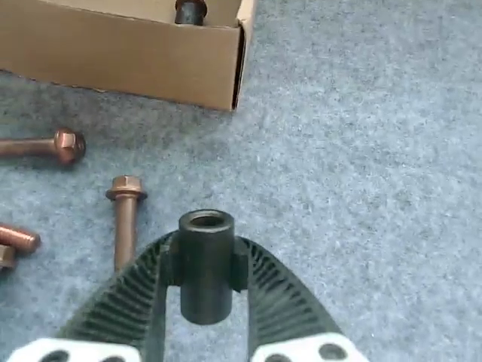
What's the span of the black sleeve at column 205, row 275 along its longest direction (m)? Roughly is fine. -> roughly 0.04 m
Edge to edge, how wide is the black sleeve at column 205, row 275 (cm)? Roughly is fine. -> roughly 2 cm
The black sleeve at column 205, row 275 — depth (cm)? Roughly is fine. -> roughly 11 cm
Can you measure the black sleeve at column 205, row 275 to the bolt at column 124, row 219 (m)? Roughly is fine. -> roughly 0.07 m
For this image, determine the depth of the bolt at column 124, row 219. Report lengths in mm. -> roughly 168 mm
